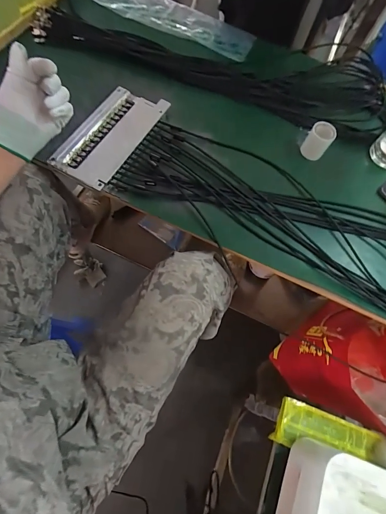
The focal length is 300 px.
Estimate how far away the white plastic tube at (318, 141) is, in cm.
53.4
